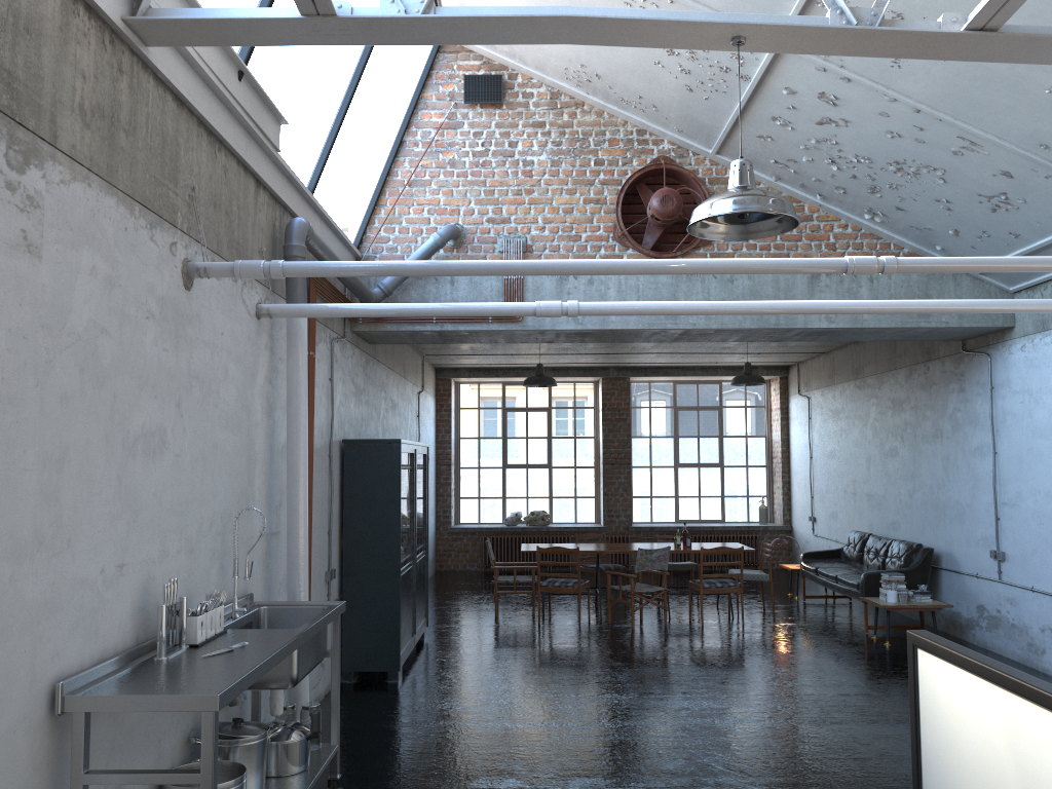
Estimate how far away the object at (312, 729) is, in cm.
570.1
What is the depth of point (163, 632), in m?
4.332
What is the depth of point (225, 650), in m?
4.408
